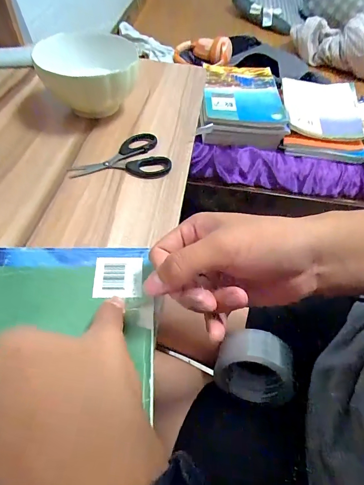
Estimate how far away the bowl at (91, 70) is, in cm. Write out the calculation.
Edge pixels: (32, 62), (139, 62)
Physical size ≈ 14.0 cm
Size in pixels = 139 − 32 = 107 px
Focal length ≈ 310 px
Distance = focal length × physical size ÷ size in pixels = 310 × 14.0 ÷ 107 = 40.6 cm
